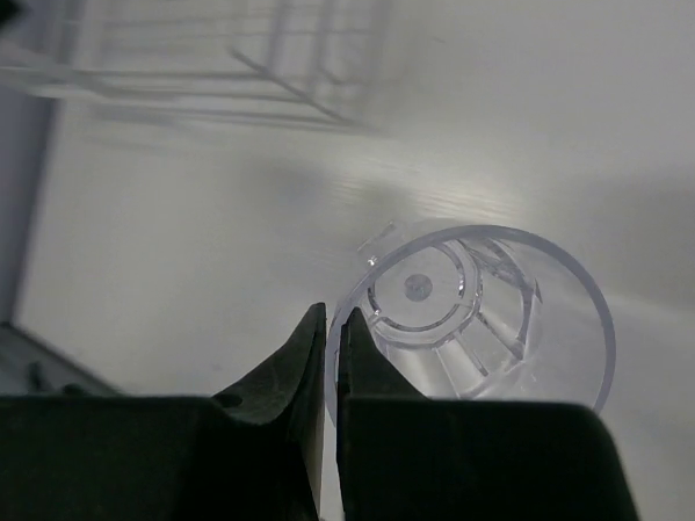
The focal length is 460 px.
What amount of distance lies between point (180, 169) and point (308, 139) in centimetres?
17.3

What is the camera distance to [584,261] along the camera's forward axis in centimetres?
32.1

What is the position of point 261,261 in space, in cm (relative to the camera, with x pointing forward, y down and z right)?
(45.8, 0.1, -8.6)

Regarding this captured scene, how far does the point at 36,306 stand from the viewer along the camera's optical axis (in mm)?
643

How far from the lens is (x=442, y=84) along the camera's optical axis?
377mm

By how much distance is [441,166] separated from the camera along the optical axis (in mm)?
375

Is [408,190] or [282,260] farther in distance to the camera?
[282,260]

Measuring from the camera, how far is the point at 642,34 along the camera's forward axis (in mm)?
311

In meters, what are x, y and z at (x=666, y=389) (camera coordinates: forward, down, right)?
(0.295, 0.085, 0.210)

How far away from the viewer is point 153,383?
52.3 cm

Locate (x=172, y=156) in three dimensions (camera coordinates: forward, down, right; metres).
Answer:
(0.526, -0.121, -0.202)

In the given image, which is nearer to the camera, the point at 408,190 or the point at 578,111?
the point at 578,111

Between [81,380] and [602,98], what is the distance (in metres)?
0.630

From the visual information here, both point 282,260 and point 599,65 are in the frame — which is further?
point 282,260

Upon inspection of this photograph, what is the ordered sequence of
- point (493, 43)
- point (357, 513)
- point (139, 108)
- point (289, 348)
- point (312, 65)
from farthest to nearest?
point (139, 108)
point (312, 65)
point (493, 43)
point (289, 348)
point (357, 513)

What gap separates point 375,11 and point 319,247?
222mm

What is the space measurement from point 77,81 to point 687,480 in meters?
0.616

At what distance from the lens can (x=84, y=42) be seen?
0.607 meters

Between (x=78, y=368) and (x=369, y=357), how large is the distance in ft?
2.030

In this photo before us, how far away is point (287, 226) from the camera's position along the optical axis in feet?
1.459

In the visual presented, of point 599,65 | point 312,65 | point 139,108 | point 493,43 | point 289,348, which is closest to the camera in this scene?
point 289,348

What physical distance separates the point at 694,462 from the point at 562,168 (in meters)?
0.211

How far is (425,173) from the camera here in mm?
381
